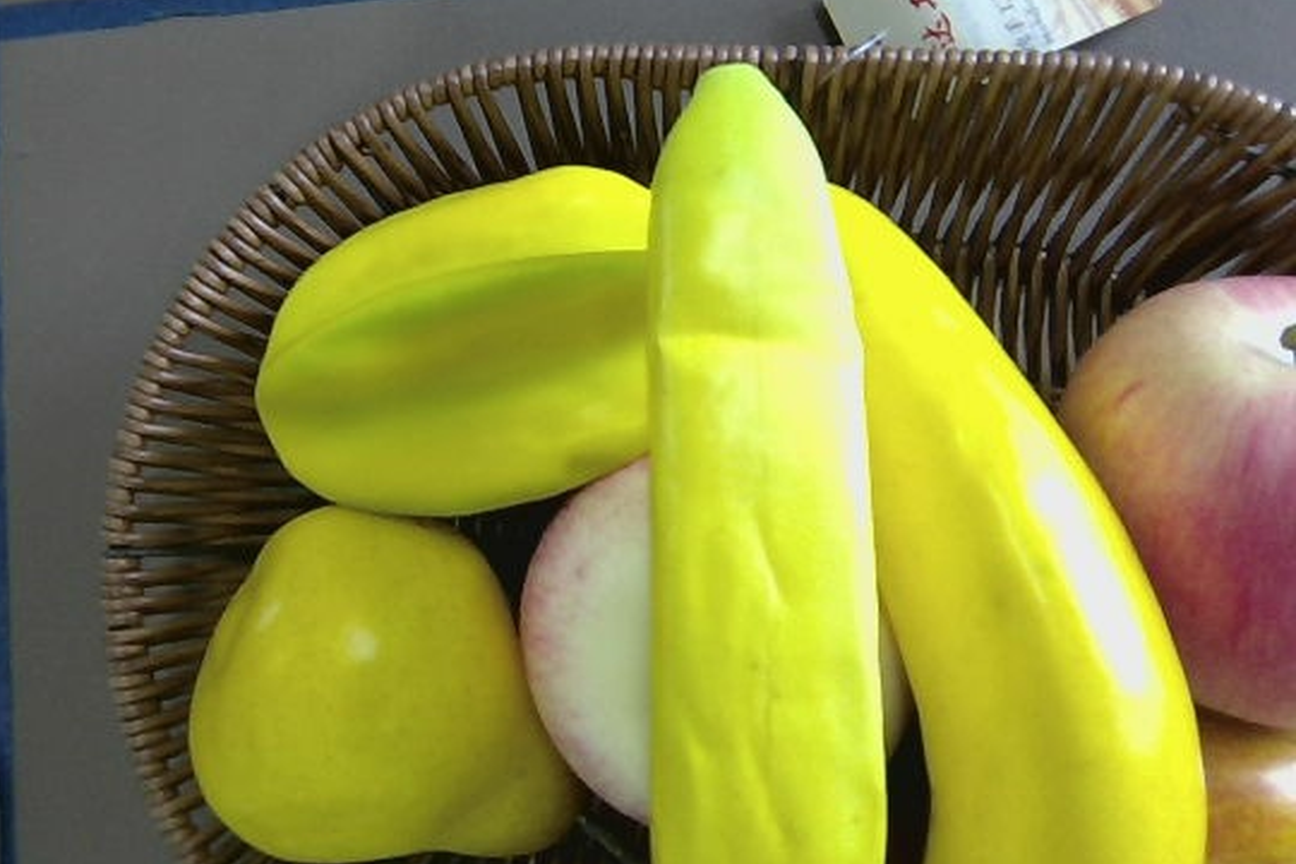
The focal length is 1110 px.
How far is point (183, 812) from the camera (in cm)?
25.4
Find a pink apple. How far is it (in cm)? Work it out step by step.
Pixel: (584, 618)
Endpoints: (585, 486), (585, 783)
Apparent size = 783 - 486 = 297 px
Actual size: about 5.7 cm
Distance from the camera = focal length * actual size / apparent size = 1110 * 5.7 / 297 = 21.3 cm
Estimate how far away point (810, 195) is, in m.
0.186
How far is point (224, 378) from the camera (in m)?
0.265
